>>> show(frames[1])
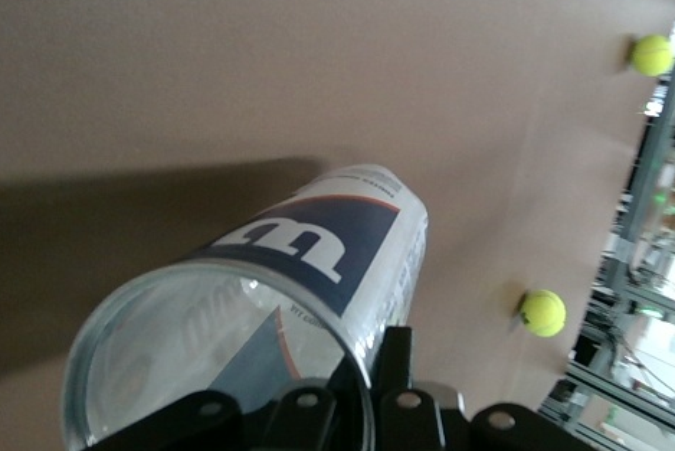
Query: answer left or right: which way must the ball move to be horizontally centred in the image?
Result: left
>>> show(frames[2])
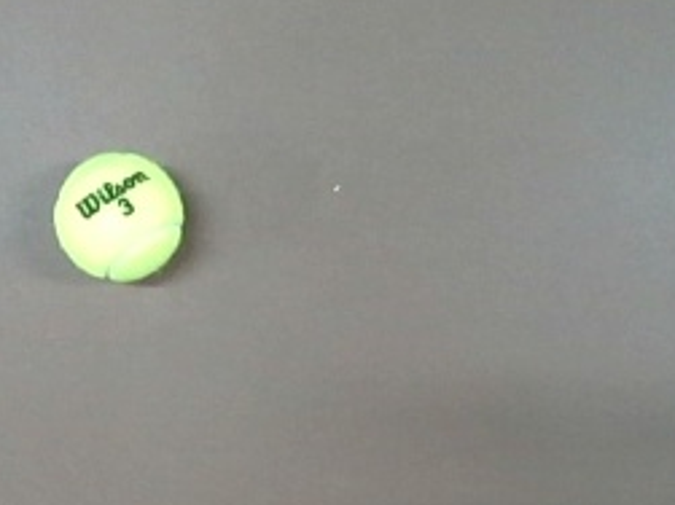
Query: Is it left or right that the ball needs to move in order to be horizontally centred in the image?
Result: right
